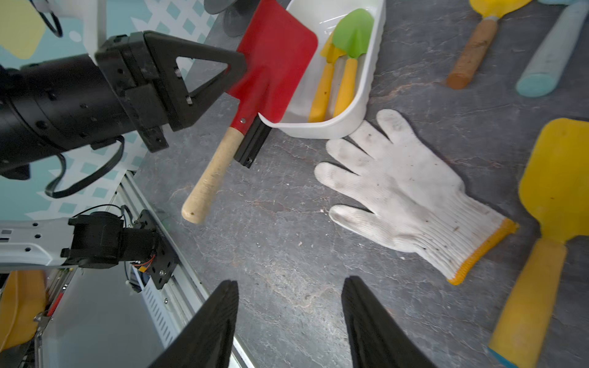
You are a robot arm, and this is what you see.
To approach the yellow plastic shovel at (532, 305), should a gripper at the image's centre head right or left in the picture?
right
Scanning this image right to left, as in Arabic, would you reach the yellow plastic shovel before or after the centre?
before
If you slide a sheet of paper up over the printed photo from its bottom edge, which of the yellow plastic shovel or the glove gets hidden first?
the yellow plastic shovel
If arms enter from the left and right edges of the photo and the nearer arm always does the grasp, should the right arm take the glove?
yes
